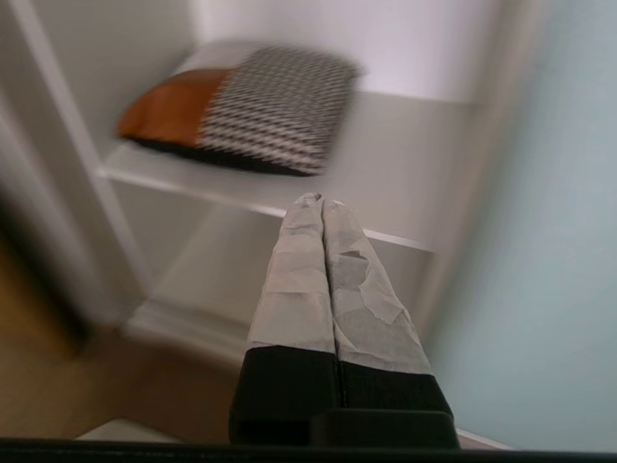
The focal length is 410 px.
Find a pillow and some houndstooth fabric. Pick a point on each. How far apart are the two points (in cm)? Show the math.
Pillow: at (247, 108), depth: about 74.8 cm
Houndstooth fabric: at (276, 110), depth: about 74.6 cm
Difference across the image: about 5.1 cm
Depth difference = 74.8 - 74.6 = 0.2 cm
Distance = sqrt(difference across the image^2 + depth difference^2) = sqrt(5.1^2 + 0.2^2) = 5.1 cm
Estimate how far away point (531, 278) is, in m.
0.53
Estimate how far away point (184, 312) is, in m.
1.11
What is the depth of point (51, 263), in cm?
95.3
